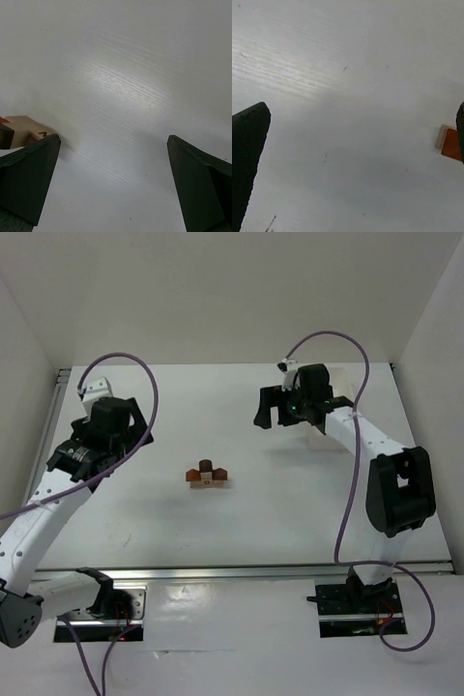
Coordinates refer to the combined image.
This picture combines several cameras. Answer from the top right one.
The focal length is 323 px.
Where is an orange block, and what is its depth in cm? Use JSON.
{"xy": [449, 143], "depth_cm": 34.0}
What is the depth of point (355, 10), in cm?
38.8
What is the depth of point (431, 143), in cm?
38.8
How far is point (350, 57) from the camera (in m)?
0.382
